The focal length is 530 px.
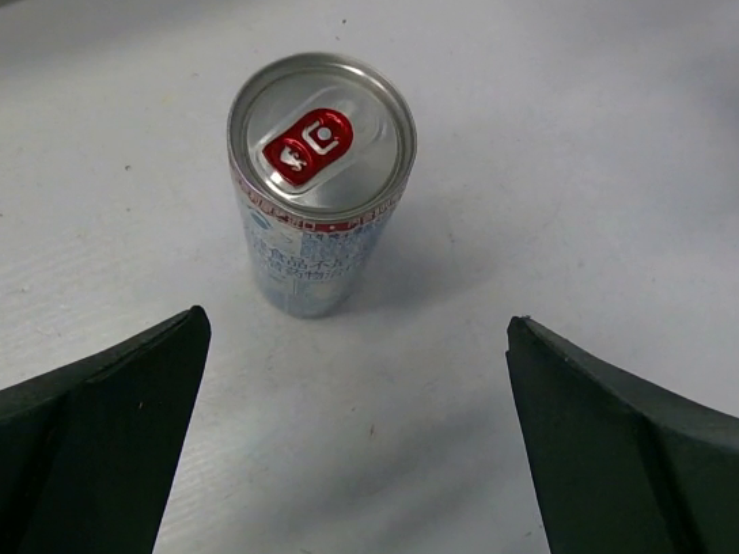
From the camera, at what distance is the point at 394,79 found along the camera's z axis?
1.002ft

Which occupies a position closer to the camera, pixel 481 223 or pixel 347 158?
pixel 347 158

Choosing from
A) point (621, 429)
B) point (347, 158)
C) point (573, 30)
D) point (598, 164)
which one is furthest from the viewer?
point (573, 30)

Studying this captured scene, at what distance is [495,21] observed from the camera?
328mm

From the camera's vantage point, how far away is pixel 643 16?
1.142 ft

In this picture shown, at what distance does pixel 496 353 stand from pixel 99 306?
194 mm

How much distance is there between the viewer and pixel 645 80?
13.17 inches

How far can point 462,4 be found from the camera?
32.7 centimetres

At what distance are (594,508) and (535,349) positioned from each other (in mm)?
40

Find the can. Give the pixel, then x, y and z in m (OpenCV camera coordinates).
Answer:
(321, 192), at (-0.012, -0.022, 0.139)

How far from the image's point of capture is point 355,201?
0.141 metres

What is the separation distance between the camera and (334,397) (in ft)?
0.837

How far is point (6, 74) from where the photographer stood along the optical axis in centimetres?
27.0

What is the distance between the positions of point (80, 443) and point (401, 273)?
0.656ft

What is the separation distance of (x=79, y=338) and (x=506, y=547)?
22.0 centimetres

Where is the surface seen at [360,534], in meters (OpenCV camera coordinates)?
(-0.004, 0.116, 0.241)

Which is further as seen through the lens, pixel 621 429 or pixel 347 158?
pixel 347 158

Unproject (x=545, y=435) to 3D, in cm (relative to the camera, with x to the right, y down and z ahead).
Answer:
(3.8, 3.4, 11.6)
